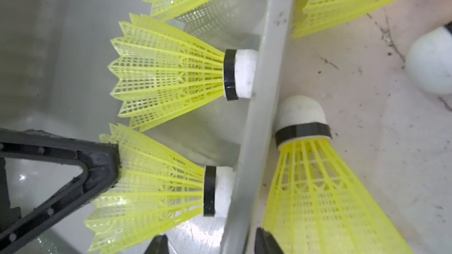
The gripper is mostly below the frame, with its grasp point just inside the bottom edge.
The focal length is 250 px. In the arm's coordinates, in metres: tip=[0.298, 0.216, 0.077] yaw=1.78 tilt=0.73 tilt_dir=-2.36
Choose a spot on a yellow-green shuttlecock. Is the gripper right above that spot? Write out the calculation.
Yellow-green shuttlecock: at (173, 73)
Spot straight below the gripper: (210, 248)
Offset right in the picture ≈ -0.029 m
Offset up in the picture ≈ 0.070 m
Picture right, in the arm's axes = (cos(yaw), sin(yaw)) = (cos(1.78), sin(1.78)) = (-0.208, 0.978)
Picture up, in the arm's axes = (-sin(yaw), cos(yaw)) = (-0.978, -0.208)
Move = offset right * picture right + offset up * picture up = -0.029 * (-0.208, 0.978) + 0.070 * (-0.978, -0.208) = (-0.062, -0.043) m
New position = tip + move = (0.298, 0.216) + (-0.062, -0.043) = (0.236, 0.173) m
Distance to move = sqrt((-0.062)^2 + (-0.043)^2) = 0.075 m
Lined up (within 0.02 m)? 0.075 >= 0.02, so no
